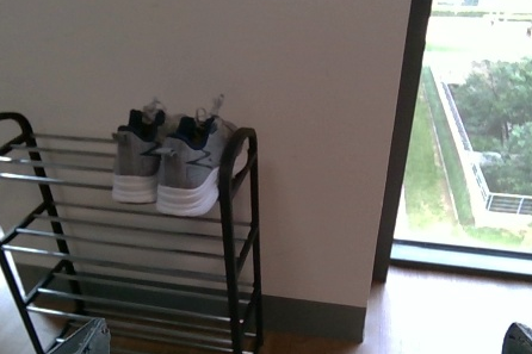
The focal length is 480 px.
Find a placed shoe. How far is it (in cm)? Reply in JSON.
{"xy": [138, 138], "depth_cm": 66.3}
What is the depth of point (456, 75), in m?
1.09
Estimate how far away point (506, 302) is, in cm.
125.4
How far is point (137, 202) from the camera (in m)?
0.70
